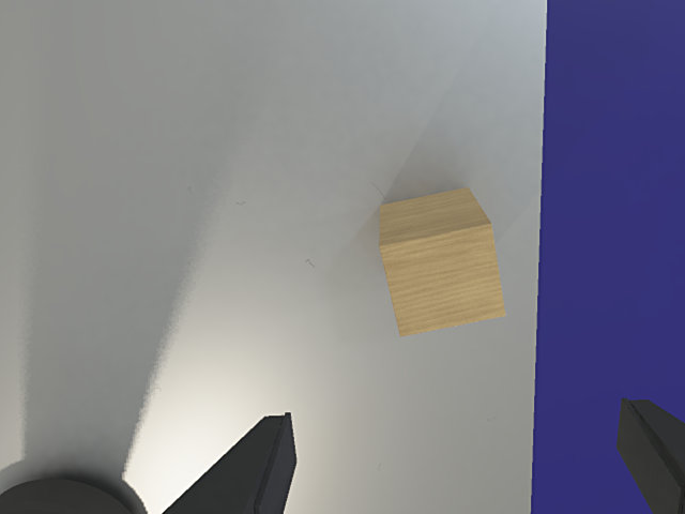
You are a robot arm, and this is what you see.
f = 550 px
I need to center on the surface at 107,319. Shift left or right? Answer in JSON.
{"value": "left"}
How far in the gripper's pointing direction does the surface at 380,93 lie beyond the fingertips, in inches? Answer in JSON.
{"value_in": 5.7}
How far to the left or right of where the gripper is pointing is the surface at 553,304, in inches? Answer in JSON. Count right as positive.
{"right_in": 2.6}
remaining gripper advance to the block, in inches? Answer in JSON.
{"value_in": 3.3}
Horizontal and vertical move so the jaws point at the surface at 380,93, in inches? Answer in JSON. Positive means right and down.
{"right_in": -0.9, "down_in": -2.9}
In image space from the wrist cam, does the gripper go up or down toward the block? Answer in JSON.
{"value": "up"}
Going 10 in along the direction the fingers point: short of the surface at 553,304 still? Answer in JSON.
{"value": false}
